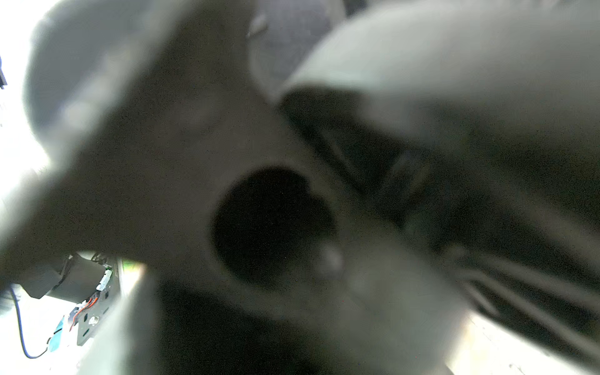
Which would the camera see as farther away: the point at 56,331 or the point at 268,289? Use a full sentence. Between the point at 56,331 and the point at 268,289, the more distant from the lens is the point at 56,331.
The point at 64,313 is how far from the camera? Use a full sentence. Measured from the camera, the point at 64,313 is 372 millimetres away.
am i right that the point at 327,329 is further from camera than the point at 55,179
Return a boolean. true
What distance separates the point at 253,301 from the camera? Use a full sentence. In this image, the depth of the point at 253,301 is roughly 58 millimetres.
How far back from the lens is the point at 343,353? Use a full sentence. From the lens, the point at 343,353 is about 61 millimetres away.
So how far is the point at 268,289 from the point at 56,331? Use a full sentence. The estimated distance from the point at 56,331 to the point at 268,289 is 548 millimetres.
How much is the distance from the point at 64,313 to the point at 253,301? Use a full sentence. In the real scene, the point at 64,313 and the point at 253,301 are separated by 539 millimetres, point to point.
